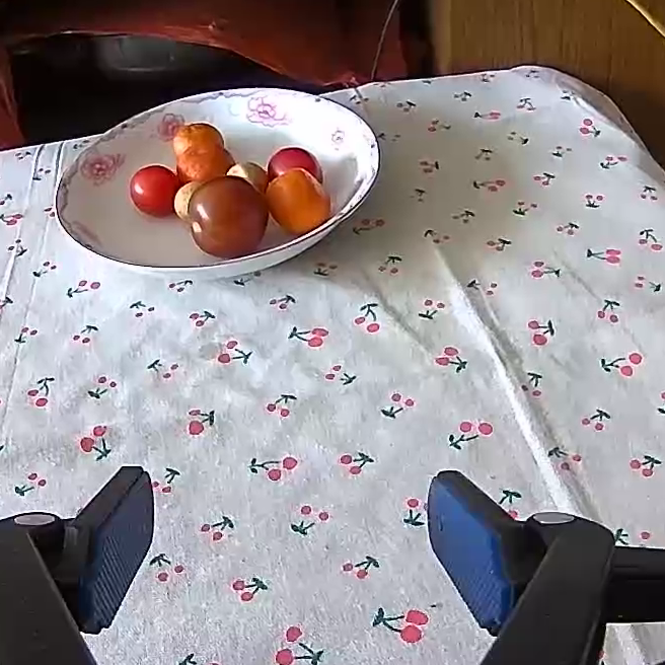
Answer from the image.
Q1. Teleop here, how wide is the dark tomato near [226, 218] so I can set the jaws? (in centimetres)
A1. 3.9 cm.

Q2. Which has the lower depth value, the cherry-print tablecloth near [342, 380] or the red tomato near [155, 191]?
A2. The cherry-print tablecloth.

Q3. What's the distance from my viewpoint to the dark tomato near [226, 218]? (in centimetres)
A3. 36.3 cm.

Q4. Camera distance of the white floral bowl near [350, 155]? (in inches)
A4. 16.4 in.

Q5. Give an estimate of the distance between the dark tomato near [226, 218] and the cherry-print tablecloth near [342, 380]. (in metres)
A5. 0.100 m.

